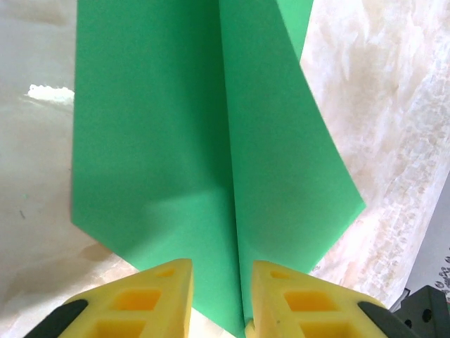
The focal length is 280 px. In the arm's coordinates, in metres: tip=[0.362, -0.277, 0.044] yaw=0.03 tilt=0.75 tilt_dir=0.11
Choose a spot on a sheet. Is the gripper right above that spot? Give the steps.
Sheet: pixel (162, 141)
Spot straight below the gripper: (185, 243)
Gap right in the image ≈ -0.003 m
Gap up in the image ≈ 0.040 m
Image right, in the arm's axes = (cos(yaw), sin(yaw)) = (cos(0.03), sin(0.03)) = (1.000, 0.030)
Image up, in the arm's axes = (-sin(yaw), cos(yaw)) = (-0.030, 1.000)
Move = gap right × image right + gap up × image up = -0.003 × (1.000, 0.030) + 0.040 × (-0.030, 1.000) = (-0.004, 0.040) m
Target = tip + move = (0.362, -0.277) + (-0.004, 0.040) = (0.358, -0.237) m
Length of the move = √((-0.004)² + 0.040²) = 0.040 m
Lined up (within 0.02 m)? 0.040 ≥ 0.02, so no
